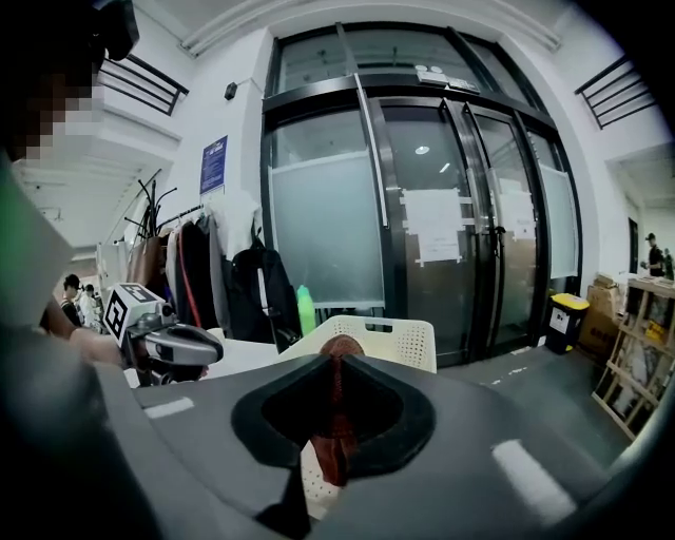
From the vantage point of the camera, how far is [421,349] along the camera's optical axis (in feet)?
1.050

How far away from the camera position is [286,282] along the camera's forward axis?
0.785 meters

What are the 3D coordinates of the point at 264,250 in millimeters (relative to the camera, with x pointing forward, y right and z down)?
(816, -394, -129)

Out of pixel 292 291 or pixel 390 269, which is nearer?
pixel 292 291

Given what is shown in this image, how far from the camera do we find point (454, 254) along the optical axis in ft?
3.474

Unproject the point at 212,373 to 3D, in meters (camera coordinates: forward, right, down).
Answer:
(0.420, -0.436, 0.349)

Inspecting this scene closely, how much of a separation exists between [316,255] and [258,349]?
88.4 cm

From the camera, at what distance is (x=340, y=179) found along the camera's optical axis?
1.163 meters

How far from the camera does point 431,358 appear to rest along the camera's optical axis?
8.49 inches

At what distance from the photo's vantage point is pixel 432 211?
3.422 feet

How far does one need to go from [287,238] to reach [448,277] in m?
1.346

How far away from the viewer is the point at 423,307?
3.817ft

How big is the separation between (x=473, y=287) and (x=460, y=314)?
25.0 centimetres

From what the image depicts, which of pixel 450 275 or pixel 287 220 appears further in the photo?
pixel 287 220

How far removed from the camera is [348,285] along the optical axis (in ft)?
4.196

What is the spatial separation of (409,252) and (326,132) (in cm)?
127.5

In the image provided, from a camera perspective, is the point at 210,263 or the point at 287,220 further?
the point at 287,220
